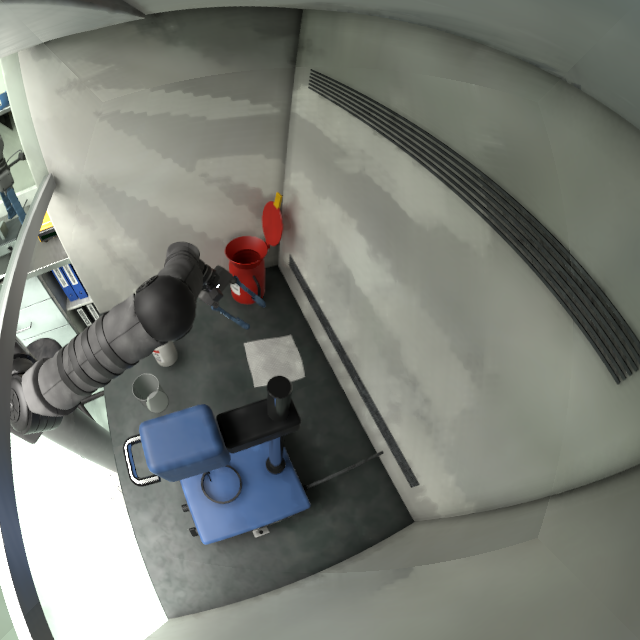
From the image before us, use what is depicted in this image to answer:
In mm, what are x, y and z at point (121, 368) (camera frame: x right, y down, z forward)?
(-299, 73, 418)

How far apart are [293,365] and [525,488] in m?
0.737

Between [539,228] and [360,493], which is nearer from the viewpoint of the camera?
[539,228]

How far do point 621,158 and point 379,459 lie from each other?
86.6cm

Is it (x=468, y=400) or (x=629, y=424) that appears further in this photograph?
(x=468, y=400)

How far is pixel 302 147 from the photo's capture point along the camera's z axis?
0.748m

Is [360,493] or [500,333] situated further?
[360,493]

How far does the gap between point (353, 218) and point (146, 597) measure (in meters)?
1.879

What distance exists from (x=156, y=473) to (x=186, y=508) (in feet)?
1.501

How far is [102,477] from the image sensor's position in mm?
1299

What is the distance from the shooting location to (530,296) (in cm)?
32.1

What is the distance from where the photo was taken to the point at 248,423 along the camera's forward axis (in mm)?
389

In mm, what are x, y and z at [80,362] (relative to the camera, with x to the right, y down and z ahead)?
(-359, 64, 387)

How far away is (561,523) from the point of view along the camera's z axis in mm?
234

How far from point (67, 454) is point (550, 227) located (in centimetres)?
220.2

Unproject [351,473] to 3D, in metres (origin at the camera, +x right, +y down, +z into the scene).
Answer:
(0.086, 0.419, 0.809)

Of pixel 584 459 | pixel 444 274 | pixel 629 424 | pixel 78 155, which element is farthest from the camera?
pixel 78 155

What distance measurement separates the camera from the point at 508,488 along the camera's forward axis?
40.6 cm

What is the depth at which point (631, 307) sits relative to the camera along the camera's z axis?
0.670ft

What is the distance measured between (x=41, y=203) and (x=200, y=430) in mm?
625

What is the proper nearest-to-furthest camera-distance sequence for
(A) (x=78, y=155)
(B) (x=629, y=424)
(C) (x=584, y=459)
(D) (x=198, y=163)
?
1. (B) (x=629, y=424)
2. (C) (x=584, y=459)
3. (A) (x=78, y=155)
4. (D) (x=198, y=163)

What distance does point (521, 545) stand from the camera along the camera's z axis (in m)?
0.253

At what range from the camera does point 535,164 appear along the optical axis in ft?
0.854
